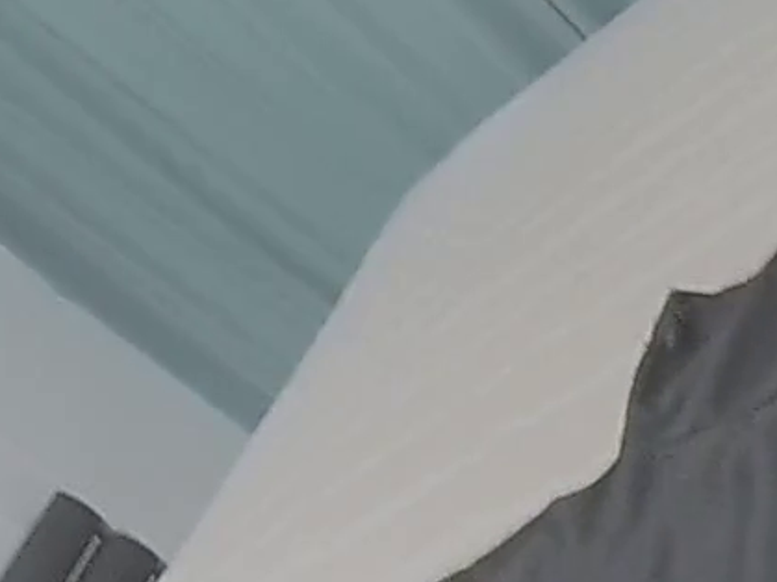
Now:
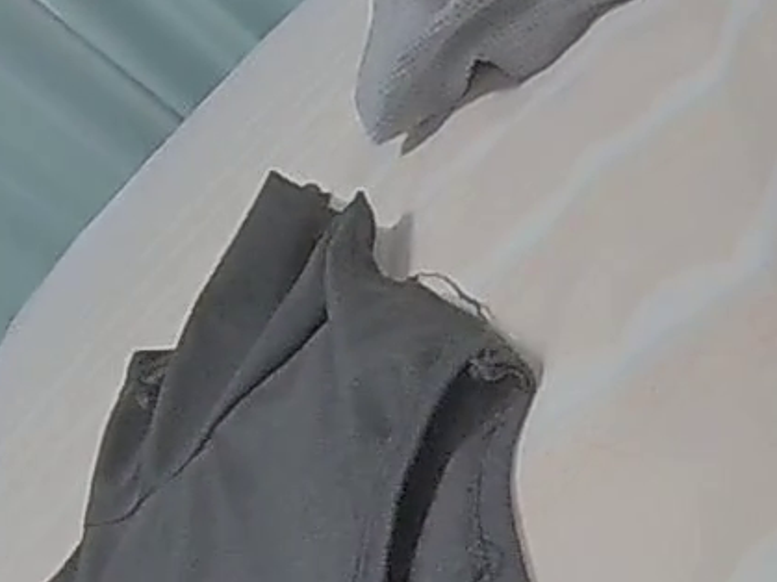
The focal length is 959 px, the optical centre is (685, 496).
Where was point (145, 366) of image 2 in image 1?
[682, 304]
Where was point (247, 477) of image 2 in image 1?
out of view
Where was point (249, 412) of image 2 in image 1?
out of view
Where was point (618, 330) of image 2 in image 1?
out of view
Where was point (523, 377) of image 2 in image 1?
out of view
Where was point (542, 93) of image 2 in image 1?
out of view
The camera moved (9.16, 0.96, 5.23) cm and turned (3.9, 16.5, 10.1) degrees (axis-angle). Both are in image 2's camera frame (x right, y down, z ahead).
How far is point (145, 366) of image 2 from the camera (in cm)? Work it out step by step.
In image 1: (682, 304)
Lens distortion: too large to triangulate
Depth ~ 37.7 cm
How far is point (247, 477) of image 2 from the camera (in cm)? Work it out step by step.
In image 1: out of view, so can't triangulate
Depth ~ 27.7 cm
